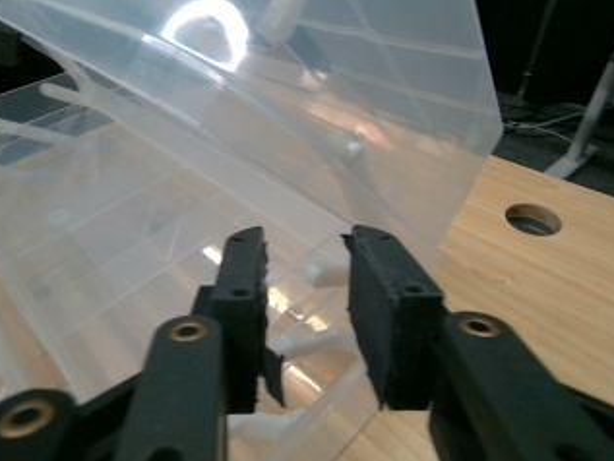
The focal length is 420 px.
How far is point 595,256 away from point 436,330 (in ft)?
1.281

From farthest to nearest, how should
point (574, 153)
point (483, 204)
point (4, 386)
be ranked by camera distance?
point (574, 153), point (483, 204), point (4, 386)

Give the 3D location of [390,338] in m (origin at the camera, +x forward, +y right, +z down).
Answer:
(0.075, 0.014, 0.019)

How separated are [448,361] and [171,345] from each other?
0.141ft

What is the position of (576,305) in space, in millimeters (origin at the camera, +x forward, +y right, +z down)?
(349, 212, 59)

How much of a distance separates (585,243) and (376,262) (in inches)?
15.57

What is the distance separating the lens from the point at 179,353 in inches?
2.41

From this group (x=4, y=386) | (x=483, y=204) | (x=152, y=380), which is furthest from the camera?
(x=483, y=204)

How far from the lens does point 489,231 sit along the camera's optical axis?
41.8 cm

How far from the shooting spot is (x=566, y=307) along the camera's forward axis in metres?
0.348

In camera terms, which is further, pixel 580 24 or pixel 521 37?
pixel 521 37

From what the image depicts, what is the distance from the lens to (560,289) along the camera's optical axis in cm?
36.2

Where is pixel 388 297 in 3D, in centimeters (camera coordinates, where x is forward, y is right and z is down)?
(7.6, 1.4, 1.2)

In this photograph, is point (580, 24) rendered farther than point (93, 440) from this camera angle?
Yes

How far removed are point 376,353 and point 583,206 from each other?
0.447 m

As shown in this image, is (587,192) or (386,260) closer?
(386,260)

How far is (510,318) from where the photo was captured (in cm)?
34.0

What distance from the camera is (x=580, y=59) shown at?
6.133 feet

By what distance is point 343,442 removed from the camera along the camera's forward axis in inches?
10.61

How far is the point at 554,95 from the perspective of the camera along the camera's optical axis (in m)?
2.001

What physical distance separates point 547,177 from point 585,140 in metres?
1.337

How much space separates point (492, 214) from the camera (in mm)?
437
